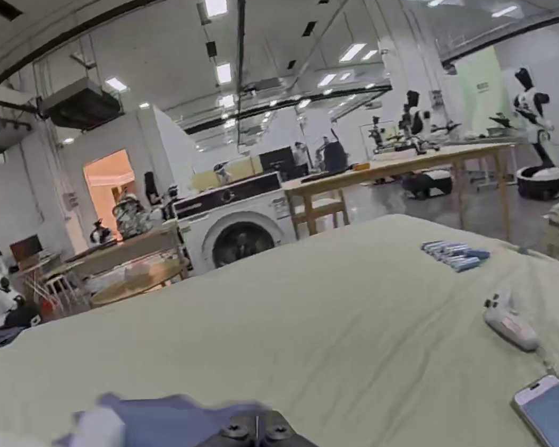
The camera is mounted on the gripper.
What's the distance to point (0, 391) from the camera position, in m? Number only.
0.49
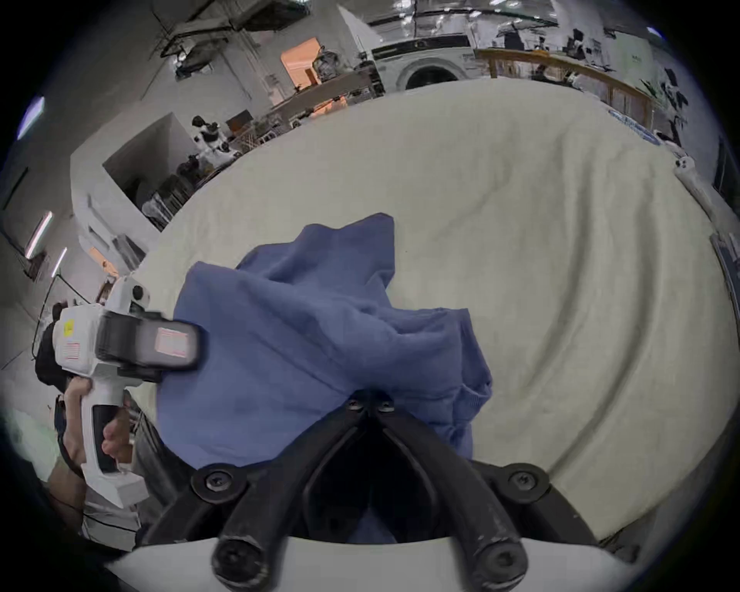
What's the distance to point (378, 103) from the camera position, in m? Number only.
0.54
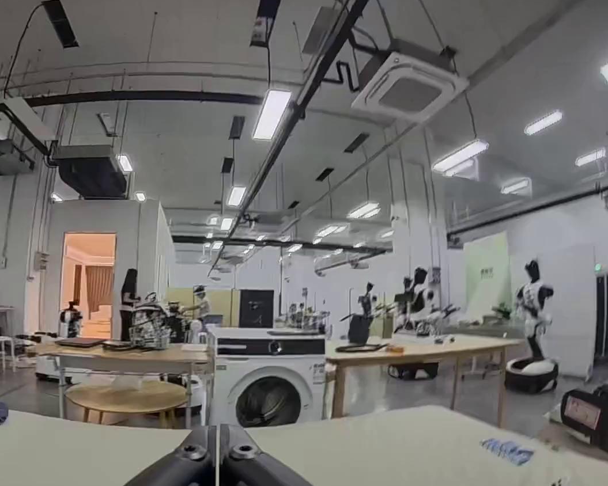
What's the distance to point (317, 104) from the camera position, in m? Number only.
7.04
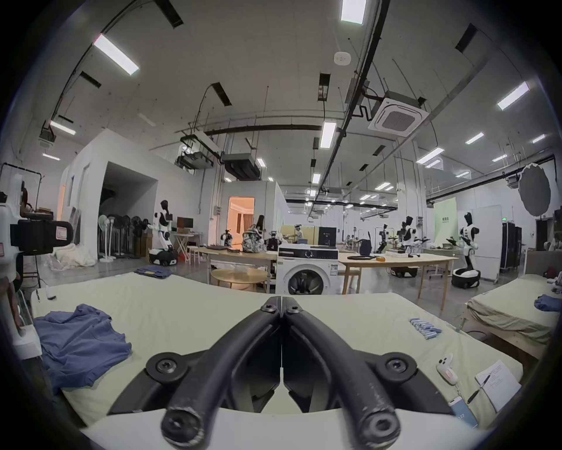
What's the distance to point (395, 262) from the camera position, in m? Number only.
1.45
